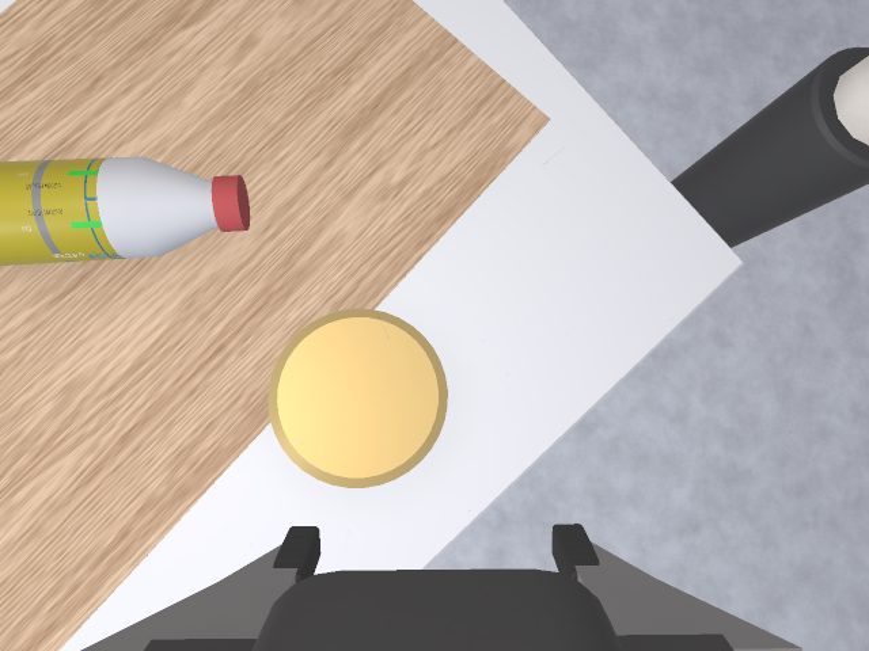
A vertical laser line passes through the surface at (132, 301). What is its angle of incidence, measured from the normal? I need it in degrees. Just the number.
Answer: 0
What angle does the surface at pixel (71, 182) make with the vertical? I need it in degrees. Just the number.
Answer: 80
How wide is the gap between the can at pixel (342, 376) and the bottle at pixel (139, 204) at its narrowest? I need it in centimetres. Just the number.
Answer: 8.2
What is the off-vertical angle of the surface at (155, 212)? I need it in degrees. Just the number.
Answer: 54
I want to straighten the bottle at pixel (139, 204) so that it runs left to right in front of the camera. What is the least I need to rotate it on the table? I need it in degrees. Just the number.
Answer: 5
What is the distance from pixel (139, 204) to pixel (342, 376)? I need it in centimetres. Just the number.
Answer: 15.7
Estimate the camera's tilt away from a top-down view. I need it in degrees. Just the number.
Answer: 11
